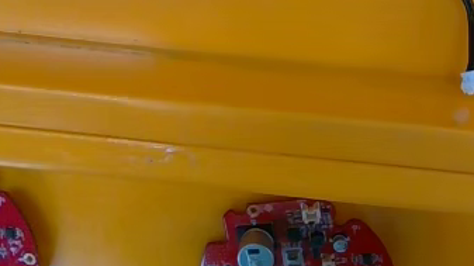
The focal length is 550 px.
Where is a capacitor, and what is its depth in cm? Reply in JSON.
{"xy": [258, 251], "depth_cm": 24.5}
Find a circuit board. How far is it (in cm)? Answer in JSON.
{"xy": [321, 263], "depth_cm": 25.5}
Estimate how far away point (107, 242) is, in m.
0.27
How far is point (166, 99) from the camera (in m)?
0.19
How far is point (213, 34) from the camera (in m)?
0.25
